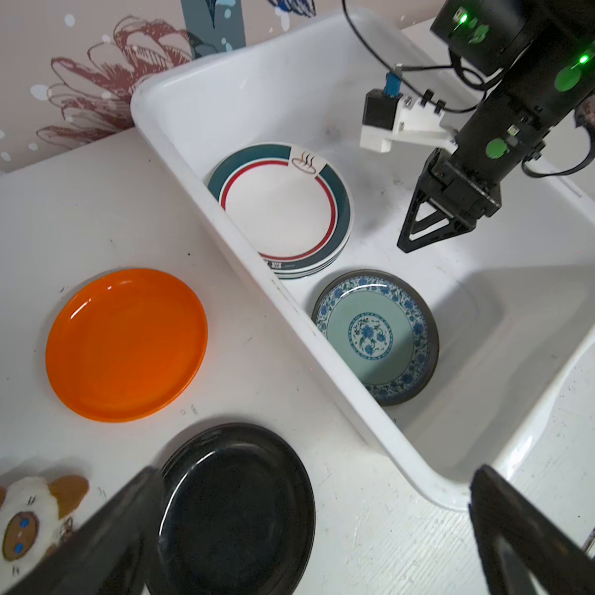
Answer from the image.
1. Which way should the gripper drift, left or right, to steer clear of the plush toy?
Right
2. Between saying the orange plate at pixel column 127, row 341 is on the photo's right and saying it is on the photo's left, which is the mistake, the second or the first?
The first
